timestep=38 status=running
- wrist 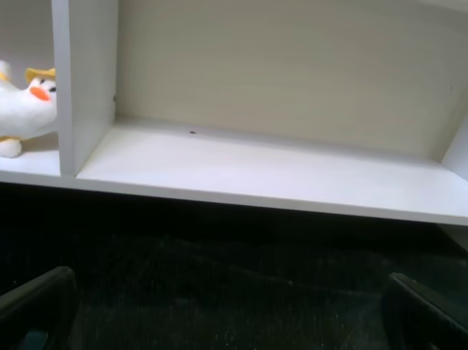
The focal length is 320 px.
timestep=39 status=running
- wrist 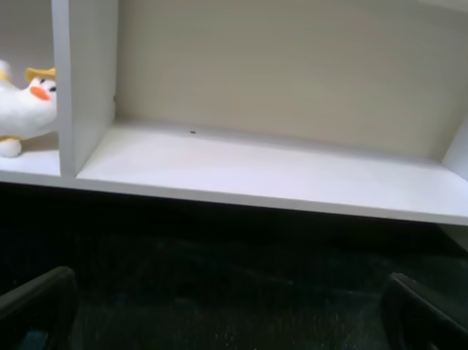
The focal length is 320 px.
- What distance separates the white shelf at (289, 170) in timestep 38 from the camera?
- approximately 0.389m
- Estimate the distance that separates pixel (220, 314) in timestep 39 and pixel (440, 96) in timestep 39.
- approximately 0.468m
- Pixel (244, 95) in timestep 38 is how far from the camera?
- approximately 0.473m
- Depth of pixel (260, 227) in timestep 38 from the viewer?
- approximately 0.436m
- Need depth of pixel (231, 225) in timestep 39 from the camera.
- approximately 0.426m
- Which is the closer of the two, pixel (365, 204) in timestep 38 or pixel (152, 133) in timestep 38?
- pixel (365, 204) in timestep 38
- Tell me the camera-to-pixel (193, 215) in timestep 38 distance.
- approximately 0.433m
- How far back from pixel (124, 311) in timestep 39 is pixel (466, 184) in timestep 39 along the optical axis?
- approximately 0.184m
